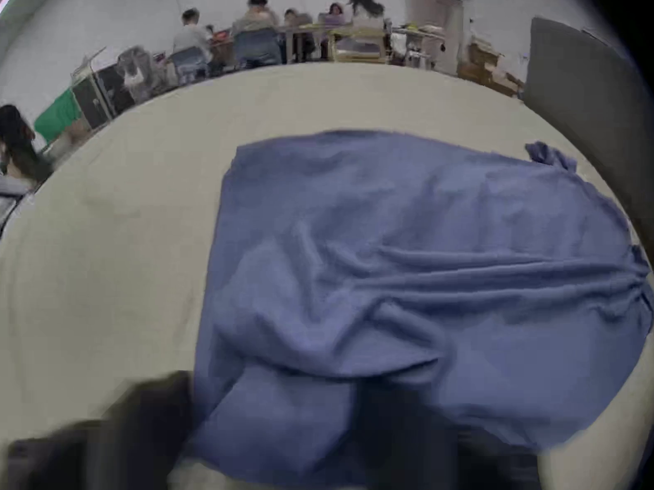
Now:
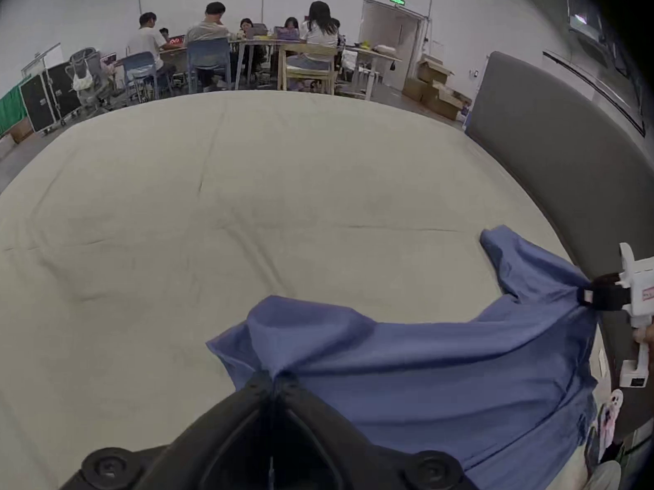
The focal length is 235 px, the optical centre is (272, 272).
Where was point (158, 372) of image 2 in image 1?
[199, 296]
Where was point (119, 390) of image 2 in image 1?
[144, 322]
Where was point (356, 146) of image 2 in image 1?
[423, 98]
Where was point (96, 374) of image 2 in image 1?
[123, 304]
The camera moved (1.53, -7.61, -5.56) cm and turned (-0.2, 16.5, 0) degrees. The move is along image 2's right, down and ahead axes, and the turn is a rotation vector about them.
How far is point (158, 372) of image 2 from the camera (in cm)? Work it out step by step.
In image 1: (199, 296)
Lens distortion: too large to triangulate
Depth by eye ≈ 18.7 cm
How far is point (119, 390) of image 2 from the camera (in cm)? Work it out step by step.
In image 1: (144, 322)
Lens distortion: too large to triangulate
Depth by eye ≈ 17.2 cm
